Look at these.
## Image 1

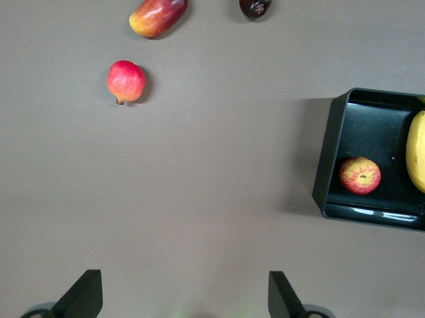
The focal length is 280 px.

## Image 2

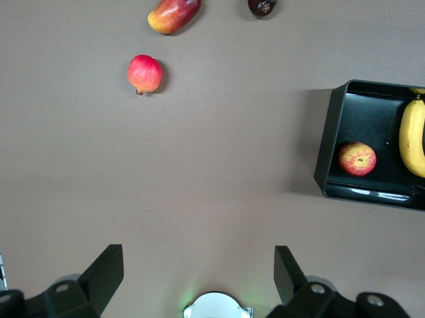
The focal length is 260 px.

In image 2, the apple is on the right.
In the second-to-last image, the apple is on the right.
